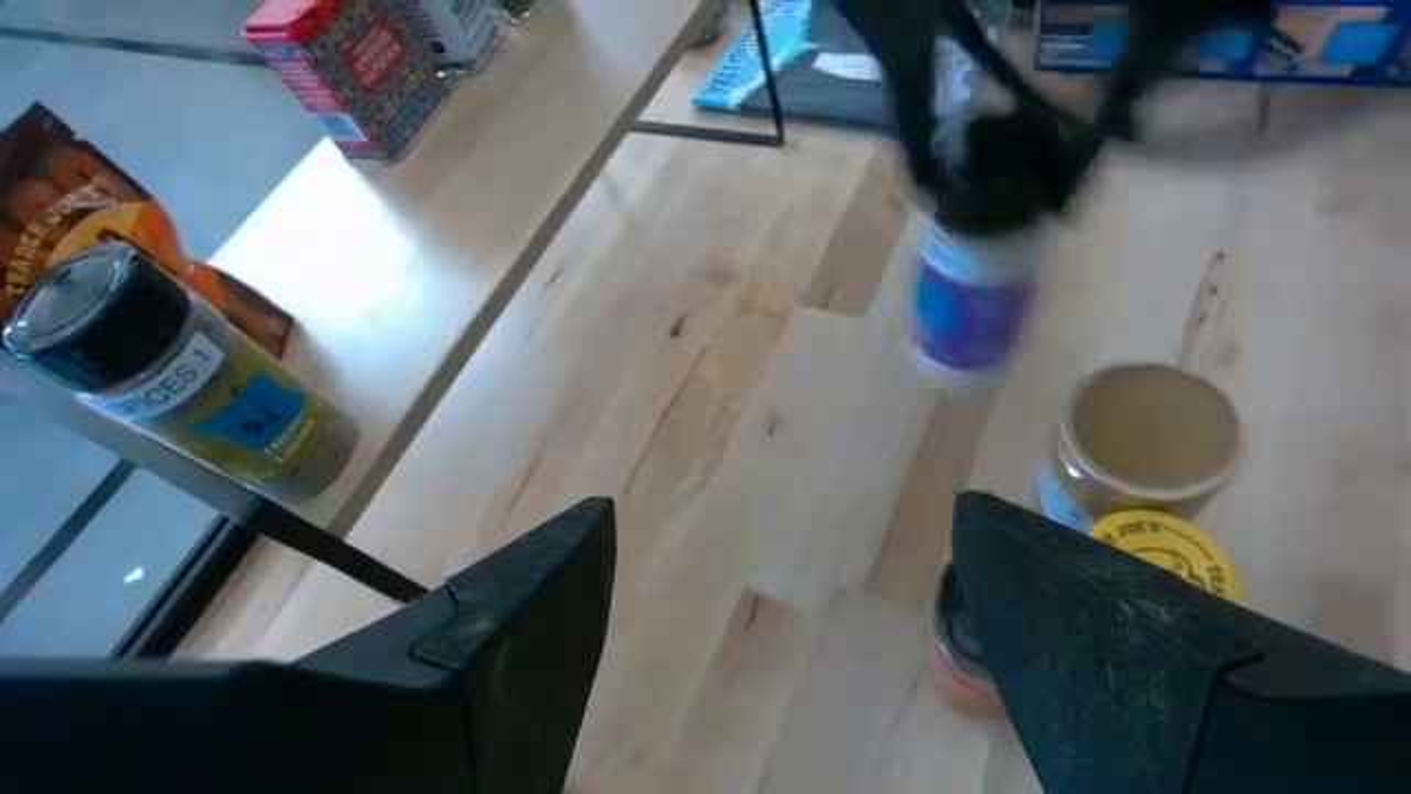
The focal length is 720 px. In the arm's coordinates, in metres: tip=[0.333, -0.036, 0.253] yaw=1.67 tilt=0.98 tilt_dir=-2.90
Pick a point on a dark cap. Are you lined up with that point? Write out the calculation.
Dark cap: pixel (997, 195)
Spot straight below the gripper: (862, 772)
Offset right in the picture ≈ 0.068 m
Offset up in the picture ≈ 0.132 m
Picture right, in the arm's axes = (cos(yaw), sin(yaw)) = (cos(1.67), sin(1.67)) = (-0.099, 0.995)
Picture up, in the arm's axes = (-sin(yaw), cos(yaw)) = (-0.995, -0.099)
Move = offset right * picture right + offset up * picture up = 0.068 * (-0.099, 0.995) + 0.132 * (-0.995, -0.099) = (-0.138, 0.055) m
New position = tip + move = (0.333, -0.036) + (-0.138, 0.055) = (0.195, 0.019) m
Distance to move = sqrt((-0.138)^2 + 0.055^2) = 0.149 m
Lined up (within 0.02 m)? 0.149 >= 0.02, so no
